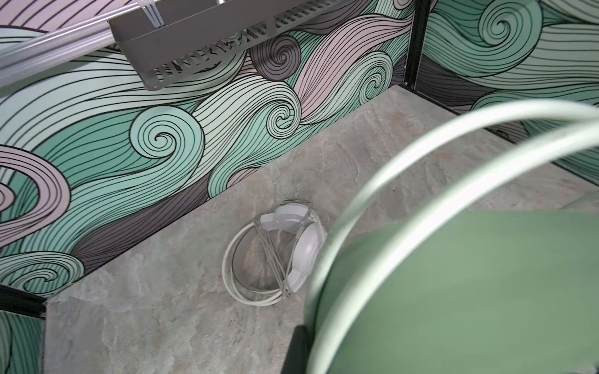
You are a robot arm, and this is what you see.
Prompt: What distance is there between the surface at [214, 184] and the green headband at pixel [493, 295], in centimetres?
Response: 69.4

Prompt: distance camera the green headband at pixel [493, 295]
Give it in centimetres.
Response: 5.5

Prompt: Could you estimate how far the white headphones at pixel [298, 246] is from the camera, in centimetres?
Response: 43.2

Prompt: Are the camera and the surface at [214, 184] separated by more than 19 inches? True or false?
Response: True.

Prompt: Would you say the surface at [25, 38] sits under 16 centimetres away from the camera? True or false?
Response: False.

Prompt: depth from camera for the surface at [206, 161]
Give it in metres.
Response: 0.639

